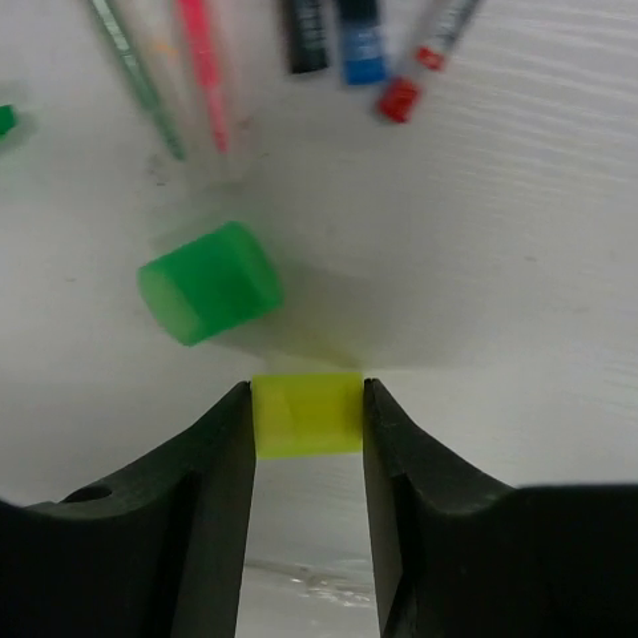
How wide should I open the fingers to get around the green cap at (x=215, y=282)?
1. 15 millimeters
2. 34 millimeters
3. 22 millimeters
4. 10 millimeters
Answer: 2
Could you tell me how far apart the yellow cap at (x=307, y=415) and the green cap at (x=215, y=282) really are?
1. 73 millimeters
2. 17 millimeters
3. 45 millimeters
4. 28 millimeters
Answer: 3
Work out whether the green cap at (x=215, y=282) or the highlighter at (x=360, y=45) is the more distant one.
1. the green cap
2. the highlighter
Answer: 1
